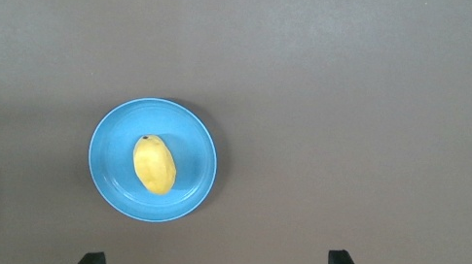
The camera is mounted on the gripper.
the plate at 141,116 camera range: 57.8 cm.
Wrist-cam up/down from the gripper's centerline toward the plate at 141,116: Up.
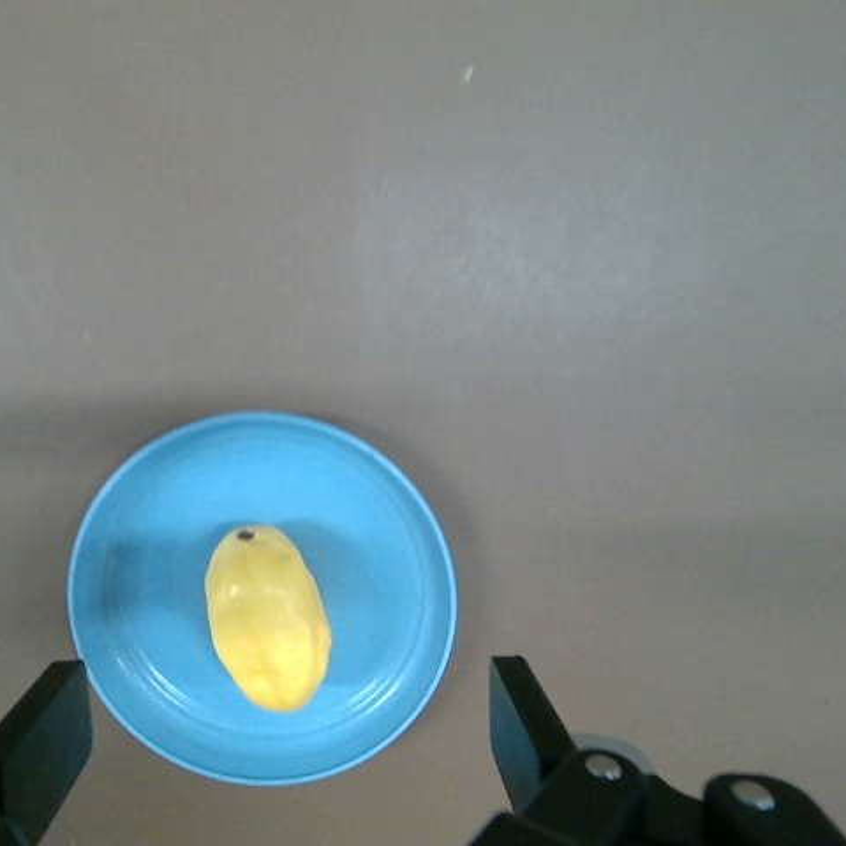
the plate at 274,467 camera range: 34.3 cm.
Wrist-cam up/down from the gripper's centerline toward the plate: Up.
